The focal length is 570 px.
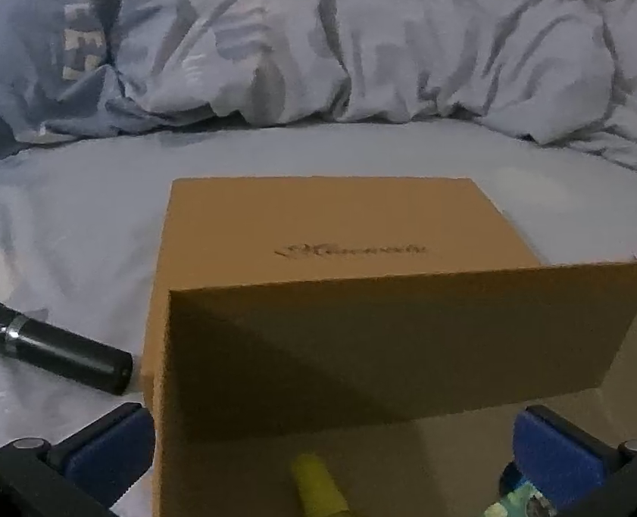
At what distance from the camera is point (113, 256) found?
479 millimetres

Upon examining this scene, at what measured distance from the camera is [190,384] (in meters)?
0.282

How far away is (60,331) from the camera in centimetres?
36.2

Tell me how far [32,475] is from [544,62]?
0.893 metres

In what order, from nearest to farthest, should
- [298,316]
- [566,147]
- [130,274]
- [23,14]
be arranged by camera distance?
1. [298,316]
2. [130,274]
3. [23,14]
4. [566,147]

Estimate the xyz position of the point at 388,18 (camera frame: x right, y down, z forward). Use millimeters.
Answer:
(105, -372, 818)

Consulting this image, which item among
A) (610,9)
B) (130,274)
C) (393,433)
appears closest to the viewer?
(393,433)

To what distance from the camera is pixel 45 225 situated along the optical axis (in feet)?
1.722

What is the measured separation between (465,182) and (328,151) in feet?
0.737

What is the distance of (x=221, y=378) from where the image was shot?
11.20 inches

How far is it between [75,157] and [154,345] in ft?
1.448

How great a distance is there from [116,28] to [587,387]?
31.18 inches

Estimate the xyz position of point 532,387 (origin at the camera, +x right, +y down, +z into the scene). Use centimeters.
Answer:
(13.8, 8.3, 34.3)

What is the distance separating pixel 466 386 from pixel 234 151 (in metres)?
0.463

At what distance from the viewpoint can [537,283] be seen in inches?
11.43

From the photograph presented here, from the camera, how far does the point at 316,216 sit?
1.505 feet

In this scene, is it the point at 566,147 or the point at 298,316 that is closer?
the point at 298,316

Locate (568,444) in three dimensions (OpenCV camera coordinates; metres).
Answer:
(0.053, 0.039, 0.107)

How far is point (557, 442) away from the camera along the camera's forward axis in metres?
0.112

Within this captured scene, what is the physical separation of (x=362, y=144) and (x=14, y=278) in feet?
1.538

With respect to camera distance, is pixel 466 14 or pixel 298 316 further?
pixel 466 14

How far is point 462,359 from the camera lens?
0.313 metres

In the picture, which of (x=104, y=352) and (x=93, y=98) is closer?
(x=104, y=352)
